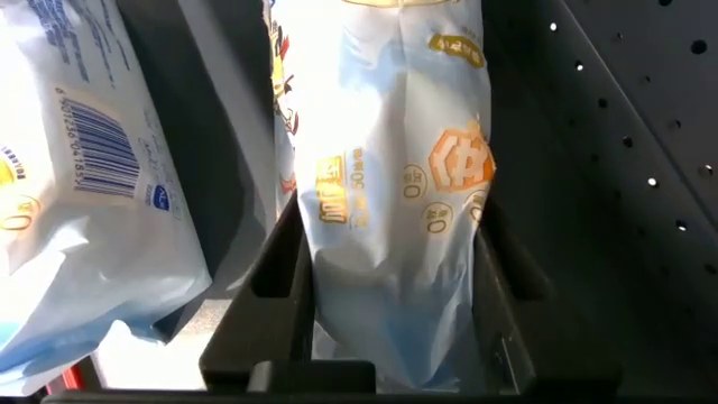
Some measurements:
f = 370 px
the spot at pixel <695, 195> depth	18cm
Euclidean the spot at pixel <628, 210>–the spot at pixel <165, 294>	24cm
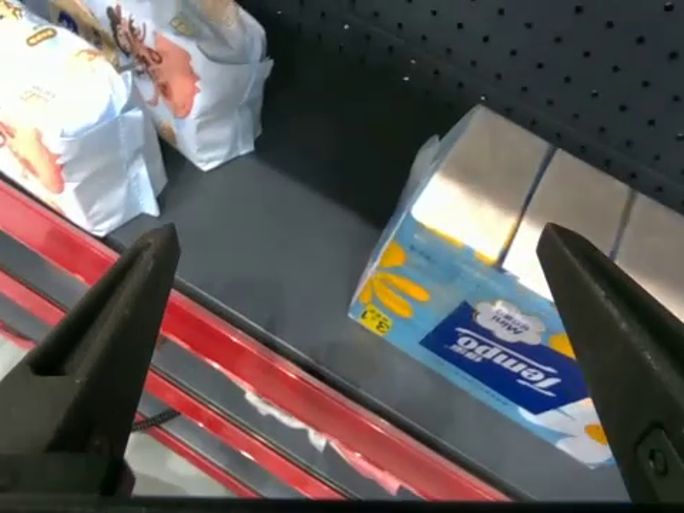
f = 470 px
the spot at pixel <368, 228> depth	38cm
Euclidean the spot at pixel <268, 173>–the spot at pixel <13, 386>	33cm
